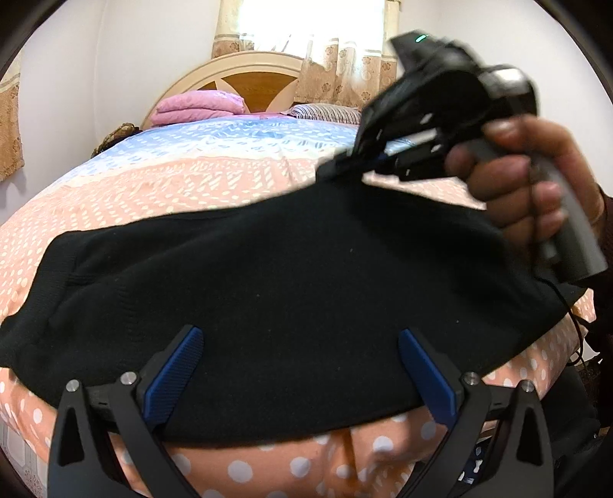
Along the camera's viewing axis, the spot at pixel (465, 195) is 13.0 inches out.
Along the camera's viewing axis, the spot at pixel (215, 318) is 5.0 inches out.
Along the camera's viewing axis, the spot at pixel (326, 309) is 5.4 inches out.
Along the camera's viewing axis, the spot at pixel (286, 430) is 3.5 inches out.
